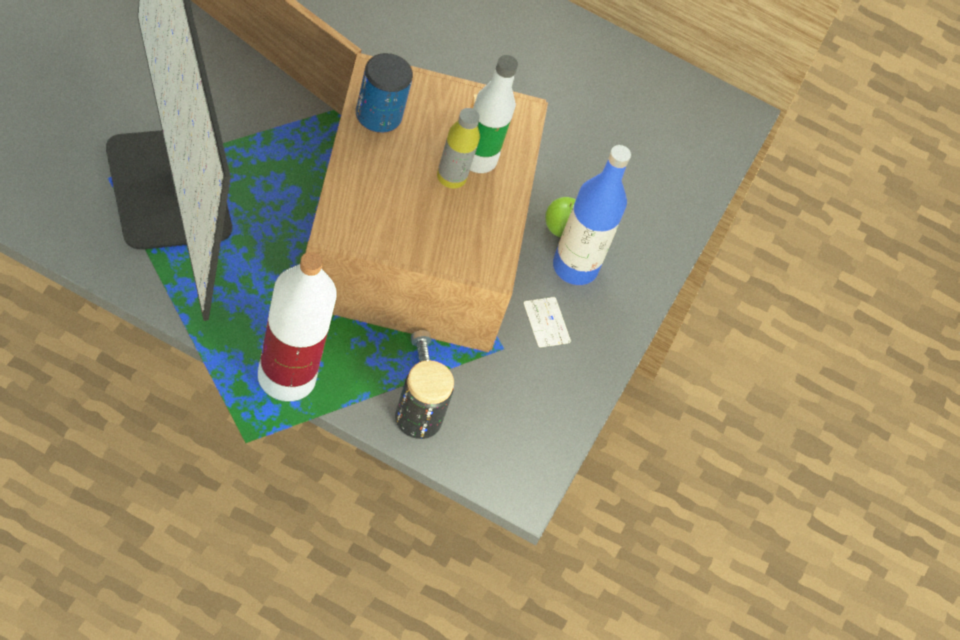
What's the camera depth reading for the jar at 424,400? Reply in plain English. That's 3.11m.
Find the distance between the card at 547,322 and the jar at 424,400. Reply in plain English. Just about 0.33m.
Out of the spot at pixel 95,318 and the card at 547,322, which is closer in? Reply in plain English. The card at 547,322.
Give me the range from the camera to the bottle at 459,149. Reply in plain English. The depth is 3.19m.
Using depth, how far is the spot at pixel 95,318 from the bottle at 459,149? Reply in plain English. Straight line: 1.34m.
Tell me the distance from the viewpoint to the spot at pixel 413,418. Reply in plain English. I'd say 3.16m.
